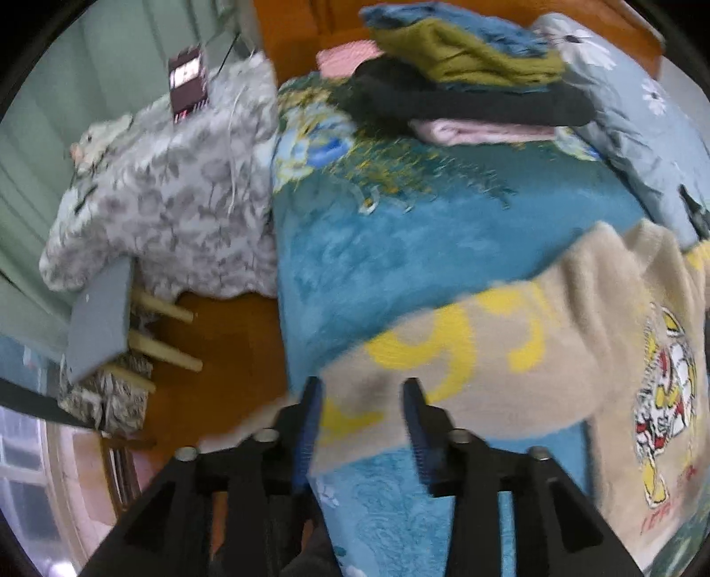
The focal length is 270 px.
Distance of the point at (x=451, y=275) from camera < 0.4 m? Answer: Yes
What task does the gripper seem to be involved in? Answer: It seems to be handling or folding a garment laid out on a bed.
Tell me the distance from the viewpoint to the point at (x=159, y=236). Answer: 0.465 m
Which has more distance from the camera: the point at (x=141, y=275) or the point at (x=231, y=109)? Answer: The point at (x=141, y=275)
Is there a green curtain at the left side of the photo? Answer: Yes, there is.
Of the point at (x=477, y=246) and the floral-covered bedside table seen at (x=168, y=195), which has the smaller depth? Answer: The point at (x=477, y=246)
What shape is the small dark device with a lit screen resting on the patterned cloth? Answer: It is rectangular.
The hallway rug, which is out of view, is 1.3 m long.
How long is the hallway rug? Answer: The hallway rug is 1.3 m long.
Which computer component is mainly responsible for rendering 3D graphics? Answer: The graphics processor (GPU)
